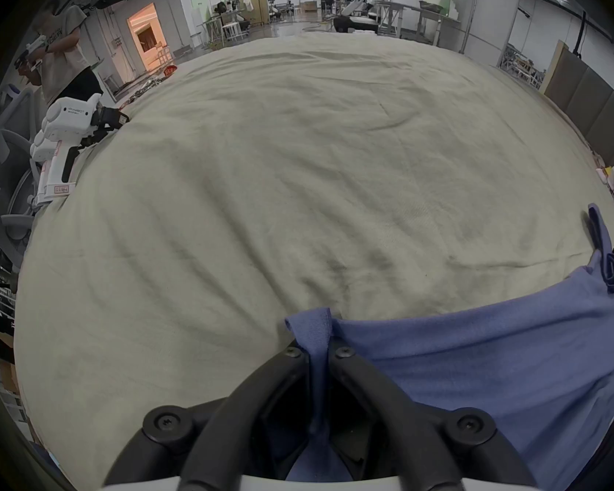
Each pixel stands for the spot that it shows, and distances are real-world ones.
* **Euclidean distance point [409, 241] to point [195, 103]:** 0.316 metres
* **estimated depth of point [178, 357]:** 0.092 metres
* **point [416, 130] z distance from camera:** 0.151 metres
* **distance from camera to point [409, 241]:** 0.108 metres
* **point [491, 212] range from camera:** 0.112 metres
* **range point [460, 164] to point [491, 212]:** 0.048 metres
